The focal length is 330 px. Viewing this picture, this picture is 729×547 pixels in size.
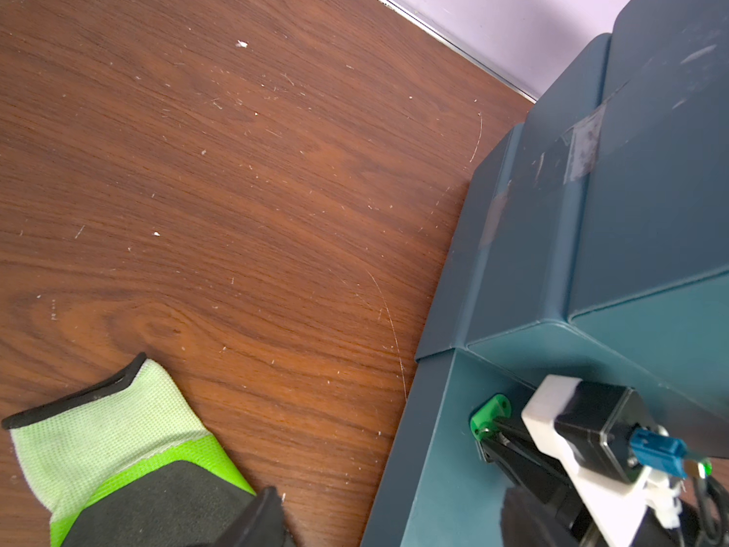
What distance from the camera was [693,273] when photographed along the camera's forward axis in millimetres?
92

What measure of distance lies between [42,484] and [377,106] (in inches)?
14.14

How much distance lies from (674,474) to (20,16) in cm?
46.0

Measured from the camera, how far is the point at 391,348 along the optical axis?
26.8cm

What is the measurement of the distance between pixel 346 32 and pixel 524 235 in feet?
0.958

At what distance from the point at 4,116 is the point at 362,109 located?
25.6 centimetres

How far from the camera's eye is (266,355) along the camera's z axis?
239 mm

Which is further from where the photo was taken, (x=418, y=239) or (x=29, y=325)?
(x=418, y=239)

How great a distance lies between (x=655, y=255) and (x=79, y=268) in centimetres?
30.5

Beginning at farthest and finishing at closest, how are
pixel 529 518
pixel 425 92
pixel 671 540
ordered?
1. pixel 425 92
2. pixel 671 540
3. pixel 529 518

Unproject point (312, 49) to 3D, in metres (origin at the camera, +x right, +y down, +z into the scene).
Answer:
(-0.047, -0.198, 0.341)

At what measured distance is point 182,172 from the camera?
265 millimetres

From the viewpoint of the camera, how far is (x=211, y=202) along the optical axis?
26.4 centimetres

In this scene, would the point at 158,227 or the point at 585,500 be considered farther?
the point at 158,227

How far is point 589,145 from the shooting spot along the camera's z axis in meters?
0.176

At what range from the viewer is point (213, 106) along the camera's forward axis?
0.290m

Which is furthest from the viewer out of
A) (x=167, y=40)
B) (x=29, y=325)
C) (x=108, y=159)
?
(x=167, y=40)

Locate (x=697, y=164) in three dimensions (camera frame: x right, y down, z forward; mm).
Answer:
(117, -36, 110)

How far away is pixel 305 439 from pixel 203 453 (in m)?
0.063

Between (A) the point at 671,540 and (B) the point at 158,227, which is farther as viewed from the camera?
(B) the point at 158,227

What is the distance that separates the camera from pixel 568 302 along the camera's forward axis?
141 millimetres

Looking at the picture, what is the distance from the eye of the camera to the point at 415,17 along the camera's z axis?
40.9 cm

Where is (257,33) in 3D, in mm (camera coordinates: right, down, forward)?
(-94, -200, 326)
